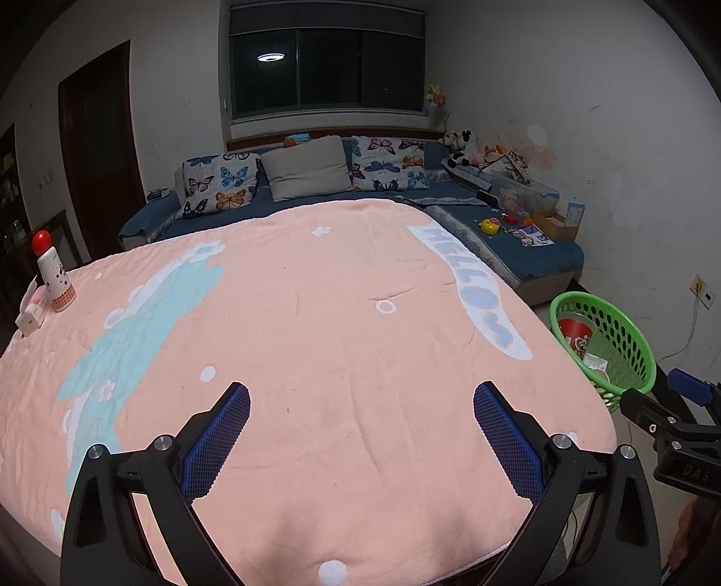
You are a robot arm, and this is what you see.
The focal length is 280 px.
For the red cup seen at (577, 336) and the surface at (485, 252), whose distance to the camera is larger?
surface at (485, 252)
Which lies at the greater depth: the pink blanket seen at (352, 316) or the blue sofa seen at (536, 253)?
blue sofa
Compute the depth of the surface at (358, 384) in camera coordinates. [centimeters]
26.8
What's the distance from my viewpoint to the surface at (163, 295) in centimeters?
39.1
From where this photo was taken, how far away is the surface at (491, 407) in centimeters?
9.0
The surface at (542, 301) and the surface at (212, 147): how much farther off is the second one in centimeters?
30.9
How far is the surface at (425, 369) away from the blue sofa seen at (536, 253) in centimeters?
126.7
